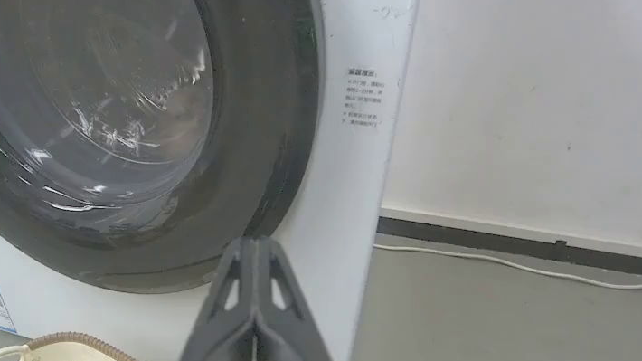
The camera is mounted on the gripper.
* **distance camera to the white wall at 618,40:** 83.1 cm.
* **distance camera to the dark skirting at 570,251:** 99.4 cm.
* **distance camera to the spot at 576,73:** 86.1 cm.
* **distance camera to the spot at 157,245:** 43.7 cm.
* **distance camera to the spot at 439,191:** 99.2 cm.
* **distance camera to the spot at 467,98:** 90.3 cm.
* **closer one (the spot at 496,356, the spot at 386,154):** The spot at 386,154.
* **the spot at 541,338 z-depth:** 81.8 cm.
